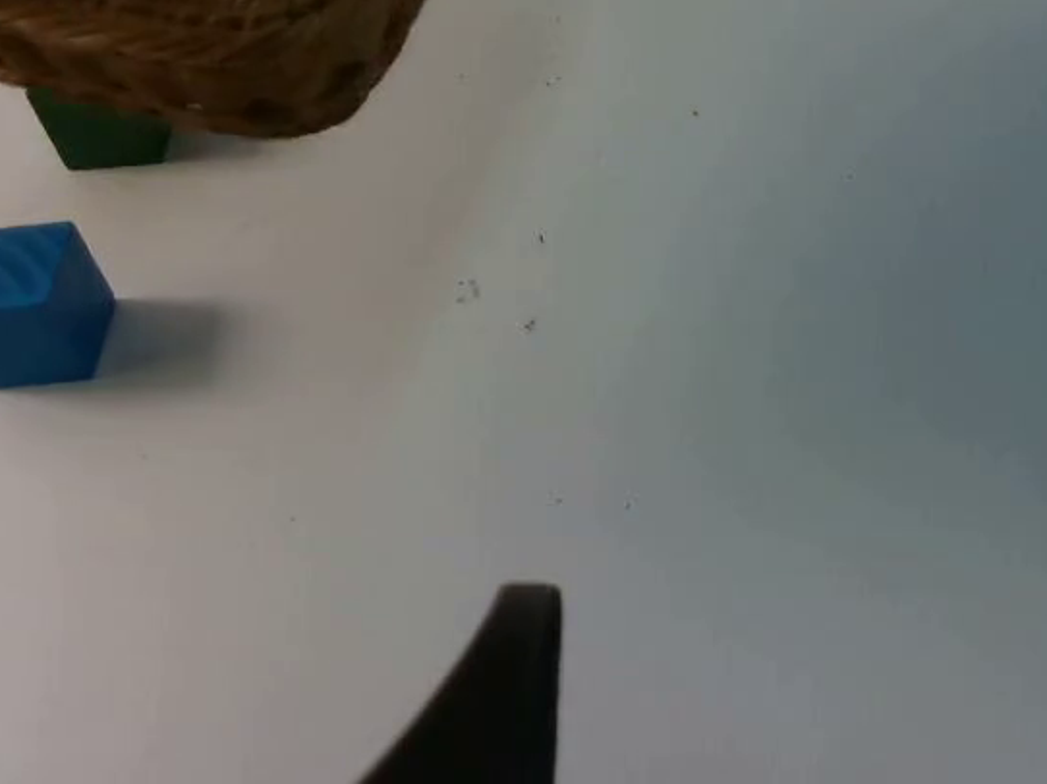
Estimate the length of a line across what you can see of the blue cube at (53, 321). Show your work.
Physical size ≈ 7.0 cm
Endpoints: (53, 223), (53, 383)
Apparent size = 383 - 223 = 160 px
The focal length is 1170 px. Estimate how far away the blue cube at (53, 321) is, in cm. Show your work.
Distance = focal length × physical size / apparent size = 1170 × 7.0 / 160 = 51.2 cm
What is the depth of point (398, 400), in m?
0.502
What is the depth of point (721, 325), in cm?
51.7
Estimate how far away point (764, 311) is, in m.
0.520
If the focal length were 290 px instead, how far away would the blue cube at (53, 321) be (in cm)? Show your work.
Distance = focal length × physical size / apparent size = 290 × 7.0 / 160 = 12.7 cm
